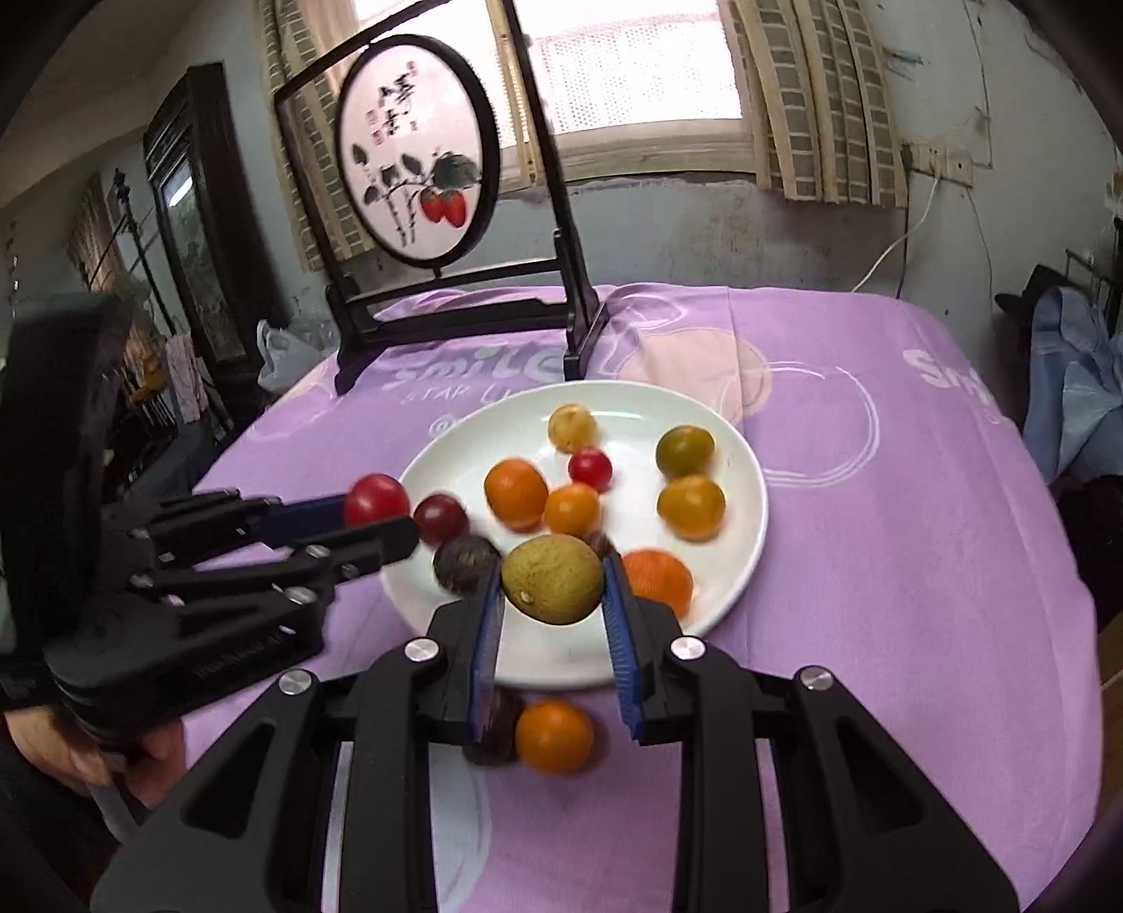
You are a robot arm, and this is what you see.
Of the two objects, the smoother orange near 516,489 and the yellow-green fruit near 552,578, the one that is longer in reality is the smoother orange.
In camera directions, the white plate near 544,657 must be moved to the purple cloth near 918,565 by 8.9 inches to the right, 1.7 inches up and 1.1 inches back.
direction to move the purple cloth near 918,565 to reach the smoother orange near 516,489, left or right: left
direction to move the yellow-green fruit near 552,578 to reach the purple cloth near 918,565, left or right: right
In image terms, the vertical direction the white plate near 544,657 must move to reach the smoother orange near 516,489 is up.
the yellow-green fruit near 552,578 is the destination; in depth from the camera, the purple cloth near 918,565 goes closer
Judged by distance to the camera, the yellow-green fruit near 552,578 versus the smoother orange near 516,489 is closer.
